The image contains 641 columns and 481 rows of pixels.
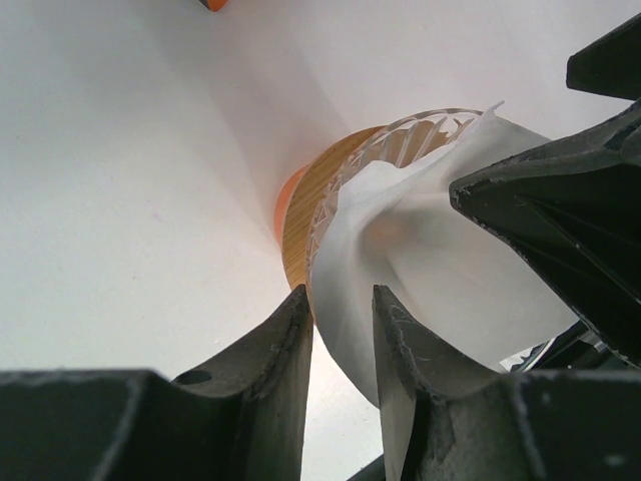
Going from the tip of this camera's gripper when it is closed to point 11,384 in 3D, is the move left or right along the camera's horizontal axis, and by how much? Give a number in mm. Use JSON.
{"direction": "left", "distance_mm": 32}

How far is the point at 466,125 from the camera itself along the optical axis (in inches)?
5.18

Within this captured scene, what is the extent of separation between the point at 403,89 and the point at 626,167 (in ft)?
0.831

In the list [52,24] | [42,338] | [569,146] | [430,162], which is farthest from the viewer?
[42,338]

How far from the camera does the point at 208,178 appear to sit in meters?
0.303

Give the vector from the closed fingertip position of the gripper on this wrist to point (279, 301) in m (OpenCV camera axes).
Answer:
(-0.037, 0.027, 0.174)

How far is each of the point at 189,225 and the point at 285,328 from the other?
22.1cm

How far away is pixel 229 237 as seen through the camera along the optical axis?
1.020 ft

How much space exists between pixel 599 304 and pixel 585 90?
107 millimetres

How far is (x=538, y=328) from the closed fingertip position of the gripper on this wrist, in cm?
7.7

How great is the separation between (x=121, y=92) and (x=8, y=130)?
7.2cm

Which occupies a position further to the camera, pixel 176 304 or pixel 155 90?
pixel 176 304

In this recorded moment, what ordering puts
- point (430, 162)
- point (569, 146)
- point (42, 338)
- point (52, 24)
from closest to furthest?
point (569, 146) → point (430, 162) → point (52, 24) → point (42, 338)

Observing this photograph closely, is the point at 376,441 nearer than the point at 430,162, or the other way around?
the point at 430,162

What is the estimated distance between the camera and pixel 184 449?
0.141ft

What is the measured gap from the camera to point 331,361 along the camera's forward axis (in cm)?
33.8

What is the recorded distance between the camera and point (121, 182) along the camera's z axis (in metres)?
0.294

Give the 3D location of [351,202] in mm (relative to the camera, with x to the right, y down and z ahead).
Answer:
(10, -12, 136)

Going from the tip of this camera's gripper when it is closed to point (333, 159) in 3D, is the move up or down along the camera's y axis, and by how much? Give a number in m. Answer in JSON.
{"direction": "up", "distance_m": 0.051}

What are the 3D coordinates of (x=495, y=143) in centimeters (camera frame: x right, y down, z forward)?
(5.4, -3.0, 13.1)

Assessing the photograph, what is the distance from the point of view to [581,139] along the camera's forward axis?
0.093 metres

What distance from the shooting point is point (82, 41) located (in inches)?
11.02

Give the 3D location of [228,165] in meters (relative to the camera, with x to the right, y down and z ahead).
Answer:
(-0.063, -0.052, 0.305)

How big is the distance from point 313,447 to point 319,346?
3.31 inches

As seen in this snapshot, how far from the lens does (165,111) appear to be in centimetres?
29.3

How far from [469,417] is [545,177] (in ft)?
0.271

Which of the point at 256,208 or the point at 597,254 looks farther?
the point at 256,208
